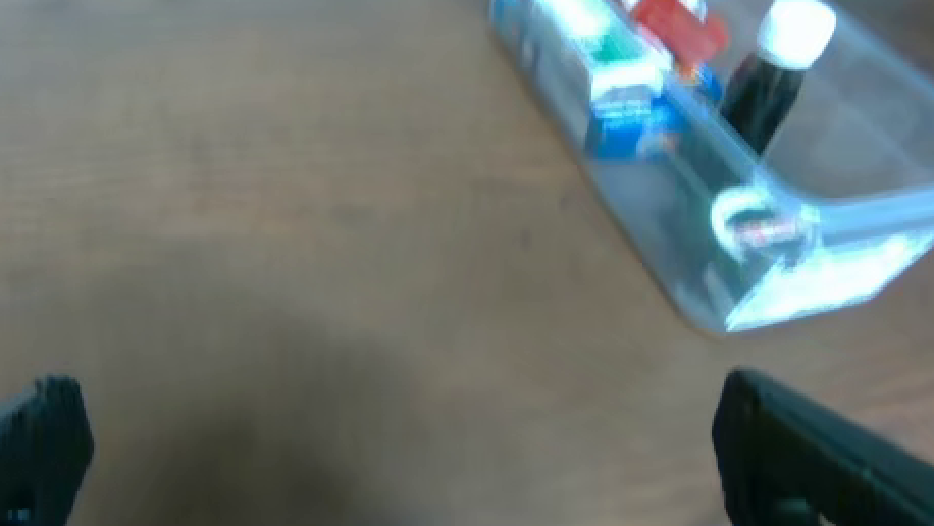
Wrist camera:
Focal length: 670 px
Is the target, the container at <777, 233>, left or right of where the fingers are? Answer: right
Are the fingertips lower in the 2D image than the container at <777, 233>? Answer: Yes.
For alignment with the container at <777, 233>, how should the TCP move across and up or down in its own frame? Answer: You'd move 0.156 metres to the right and 0.064 metres down.
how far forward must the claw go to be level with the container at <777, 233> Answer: Around 0.154 metres to go.
